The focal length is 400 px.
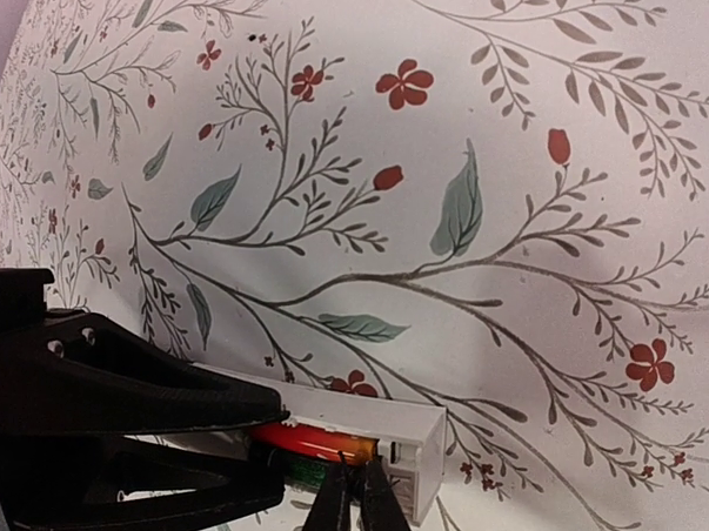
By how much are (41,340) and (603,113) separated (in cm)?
16.0

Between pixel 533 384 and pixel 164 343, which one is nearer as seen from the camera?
pixel 533 384

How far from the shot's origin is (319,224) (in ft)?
0.413

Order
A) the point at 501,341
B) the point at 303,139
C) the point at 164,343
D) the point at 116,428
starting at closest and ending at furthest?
the point at 116,428 → the point at 501,341 → the point at 303,139 → the point at 164,343

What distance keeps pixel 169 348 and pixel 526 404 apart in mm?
145

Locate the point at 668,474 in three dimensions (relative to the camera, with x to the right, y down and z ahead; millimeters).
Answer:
(89, 58, 78)

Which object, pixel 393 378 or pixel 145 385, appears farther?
pixel 393 378

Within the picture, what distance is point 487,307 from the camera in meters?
0.103

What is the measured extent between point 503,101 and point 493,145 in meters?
0.013

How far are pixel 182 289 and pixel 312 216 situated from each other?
7.0cm

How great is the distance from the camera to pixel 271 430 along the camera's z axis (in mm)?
108

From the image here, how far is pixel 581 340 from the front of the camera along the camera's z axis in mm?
92

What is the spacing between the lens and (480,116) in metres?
0.102

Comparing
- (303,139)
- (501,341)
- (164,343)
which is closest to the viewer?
(501,341)

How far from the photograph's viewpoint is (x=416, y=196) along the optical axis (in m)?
0.111

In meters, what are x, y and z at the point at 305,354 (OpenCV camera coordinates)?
(-0.016, 0.029, 0.130)

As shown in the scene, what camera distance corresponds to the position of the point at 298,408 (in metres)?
0.112

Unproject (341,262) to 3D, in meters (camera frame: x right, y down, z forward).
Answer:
(-0.004, -0.001, 0.123)

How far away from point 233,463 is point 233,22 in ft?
0.553

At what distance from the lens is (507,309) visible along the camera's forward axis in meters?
0.101

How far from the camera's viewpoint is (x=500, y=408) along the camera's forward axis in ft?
0.334

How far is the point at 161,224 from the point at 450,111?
0.129 meters
